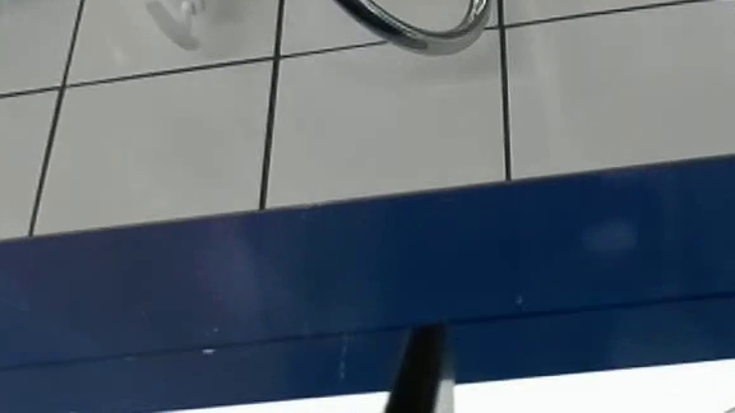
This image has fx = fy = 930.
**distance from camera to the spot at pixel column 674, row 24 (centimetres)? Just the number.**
75.4

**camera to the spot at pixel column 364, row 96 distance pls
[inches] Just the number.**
31.9

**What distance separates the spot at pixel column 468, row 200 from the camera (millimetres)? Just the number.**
323

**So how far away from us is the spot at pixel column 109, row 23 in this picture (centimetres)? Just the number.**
94.0

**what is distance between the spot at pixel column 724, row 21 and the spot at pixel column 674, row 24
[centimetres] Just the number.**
4.1

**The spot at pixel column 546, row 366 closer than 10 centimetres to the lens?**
No.

